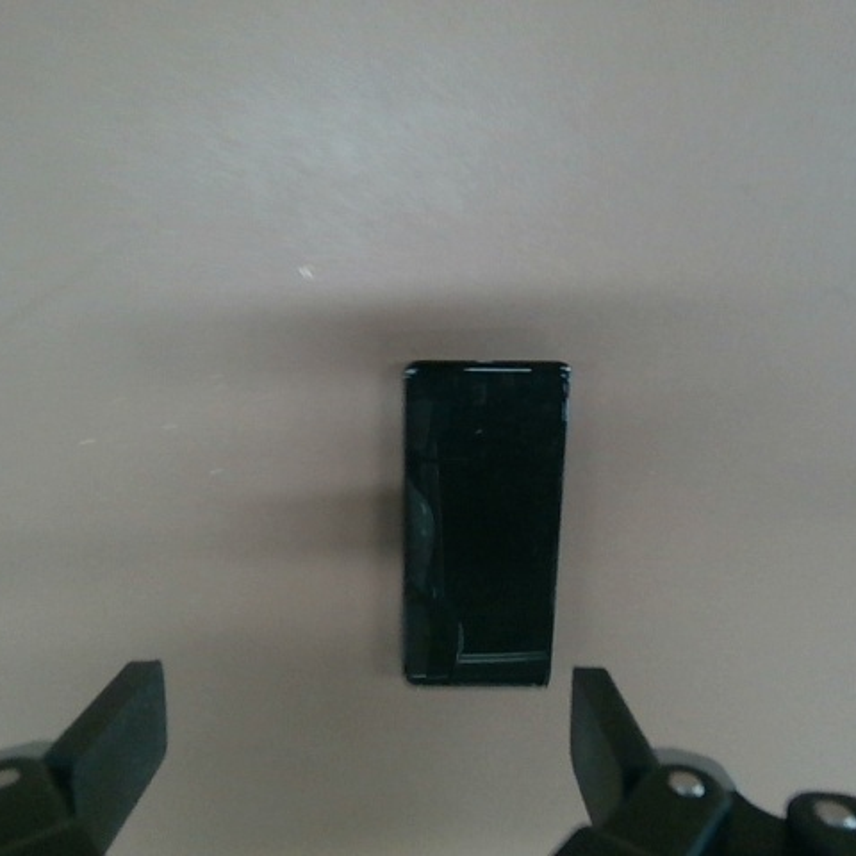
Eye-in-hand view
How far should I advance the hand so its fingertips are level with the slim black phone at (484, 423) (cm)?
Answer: 13.2
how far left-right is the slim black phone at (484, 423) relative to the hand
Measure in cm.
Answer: right by 3.9
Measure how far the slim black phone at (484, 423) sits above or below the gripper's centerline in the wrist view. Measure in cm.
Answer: up by 4.8
